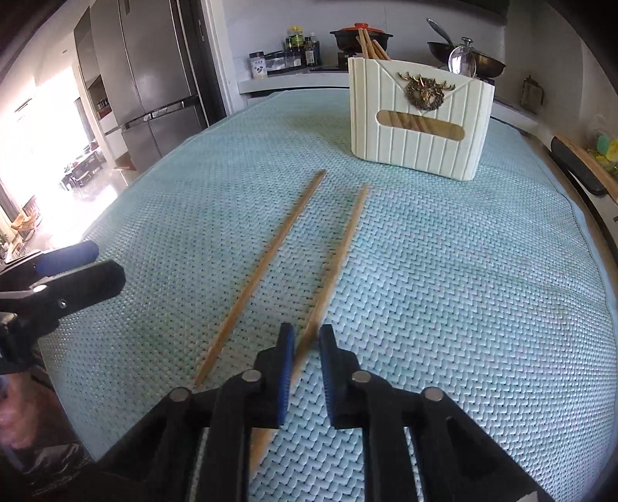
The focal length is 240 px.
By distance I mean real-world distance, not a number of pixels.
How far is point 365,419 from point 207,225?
0.204 m

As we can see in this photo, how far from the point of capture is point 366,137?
22.9 centimetres

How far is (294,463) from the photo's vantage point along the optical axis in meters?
0.087

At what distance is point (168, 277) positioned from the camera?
0.174 meters

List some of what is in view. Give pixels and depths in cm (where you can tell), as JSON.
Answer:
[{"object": "cream utensil holder", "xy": [418, 115], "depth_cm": 18.3}, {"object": "fridge", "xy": [154, 77]}]

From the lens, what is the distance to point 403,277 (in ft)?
0.495

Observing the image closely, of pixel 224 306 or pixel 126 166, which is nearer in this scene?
pixel 224 306

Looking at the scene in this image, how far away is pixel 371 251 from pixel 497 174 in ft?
0.824

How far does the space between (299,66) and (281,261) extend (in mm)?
1079

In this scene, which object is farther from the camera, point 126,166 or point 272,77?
point 126,166

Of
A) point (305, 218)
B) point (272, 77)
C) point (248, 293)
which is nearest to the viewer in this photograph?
point (248, 293)

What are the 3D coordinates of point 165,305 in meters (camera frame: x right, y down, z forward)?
(-0.105, 0.029, 0.156)

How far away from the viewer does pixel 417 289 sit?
0.471 ft

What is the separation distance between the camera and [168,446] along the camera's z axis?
4.1cm

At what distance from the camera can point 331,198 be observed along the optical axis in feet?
0.694

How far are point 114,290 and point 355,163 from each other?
0.259 meters

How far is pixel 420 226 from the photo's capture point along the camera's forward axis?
180 mm

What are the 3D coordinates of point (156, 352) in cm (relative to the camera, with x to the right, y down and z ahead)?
(-10.1, 5.8, 13.1)
